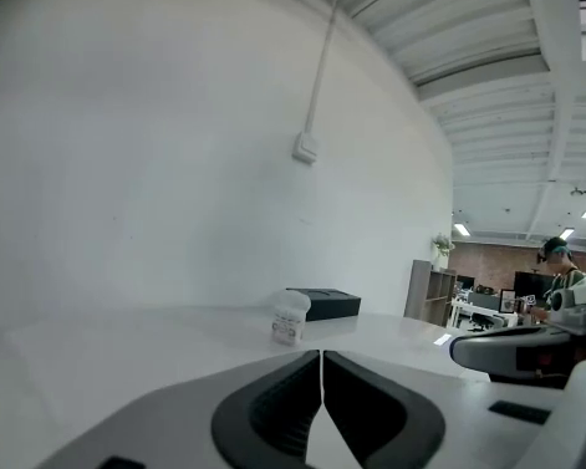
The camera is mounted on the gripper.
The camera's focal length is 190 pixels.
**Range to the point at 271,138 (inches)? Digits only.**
24.5

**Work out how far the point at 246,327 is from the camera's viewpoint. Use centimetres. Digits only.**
43.0

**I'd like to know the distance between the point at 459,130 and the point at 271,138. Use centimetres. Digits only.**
237.6

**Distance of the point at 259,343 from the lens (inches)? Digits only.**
14.2

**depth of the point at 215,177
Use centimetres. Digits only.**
53.9

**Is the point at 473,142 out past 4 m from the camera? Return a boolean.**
False

